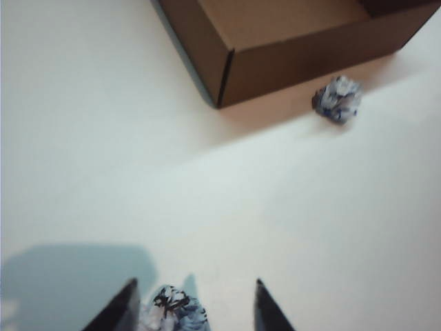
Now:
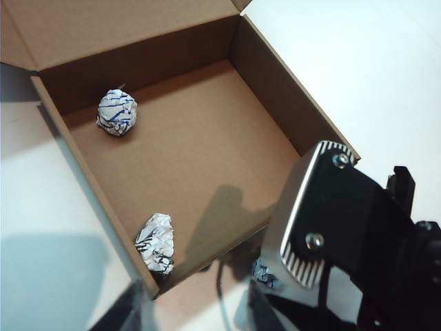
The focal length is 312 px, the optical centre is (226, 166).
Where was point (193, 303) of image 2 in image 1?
[257, 122]
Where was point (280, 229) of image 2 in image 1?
moved
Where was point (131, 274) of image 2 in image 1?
[199, 87]
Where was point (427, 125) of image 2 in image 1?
out of view
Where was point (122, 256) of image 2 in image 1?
[192, 71]
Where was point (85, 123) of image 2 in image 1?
out of view
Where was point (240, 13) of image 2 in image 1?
out of view
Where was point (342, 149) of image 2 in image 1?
moved
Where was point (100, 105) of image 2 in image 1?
out of view
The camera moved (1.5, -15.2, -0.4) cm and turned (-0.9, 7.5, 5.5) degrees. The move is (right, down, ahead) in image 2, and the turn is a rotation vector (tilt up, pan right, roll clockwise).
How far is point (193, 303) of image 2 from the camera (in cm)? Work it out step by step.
Same point in image 1: (257, 122)
Lens distortion: small
Without the rotation = (257, 122) rotated by (0.9, -7.5, -5.5) degrees = (212, 116)
Shift in y = 116 - 303 = -187 px
Pixels from centre = 116 - 166 = -50 px
Depth = (focal length * move down - pixels from centre * move ahead) / shift = (312 * (-15.2) - (-50) * (-0.4)) / (-187) = (-4742.4 - 20) / (-187) = -4762.4 / (-187) = 25.5 cm
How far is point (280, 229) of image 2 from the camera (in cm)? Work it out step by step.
Same point in image 1: it moved, so can't triangulate
Depth by eye ≈ 14.2 cm
